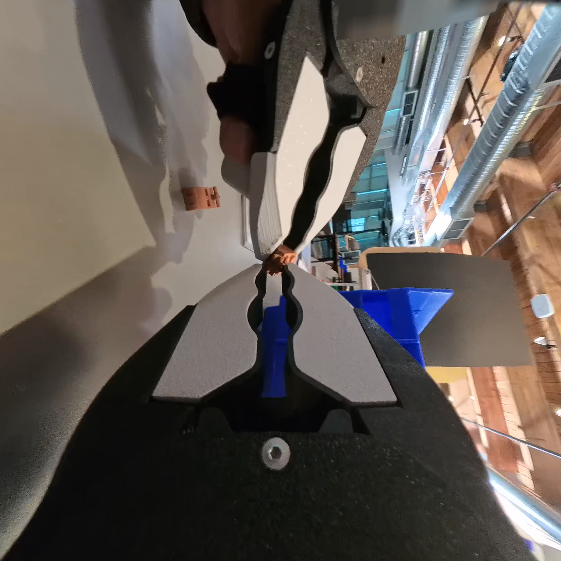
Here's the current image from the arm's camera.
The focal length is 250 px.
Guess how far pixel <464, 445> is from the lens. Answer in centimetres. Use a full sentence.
The estimated depth of pixel <464, 445> from the camera is 5.6 centimetres.
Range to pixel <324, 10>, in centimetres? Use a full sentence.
The camera is separated from pixel <324, 10> by 10.2 centimetres.
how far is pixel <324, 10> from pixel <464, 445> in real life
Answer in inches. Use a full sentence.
The straight-line distance between pixel <464, 445> and pixel <324, 10> is 6.2 inches.
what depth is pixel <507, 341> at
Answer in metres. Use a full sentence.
Along the camera's viewing axis, pixel <507, 341> is 0.635 metres out.
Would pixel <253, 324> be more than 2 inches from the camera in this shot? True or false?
True.
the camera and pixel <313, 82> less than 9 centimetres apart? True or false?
False.
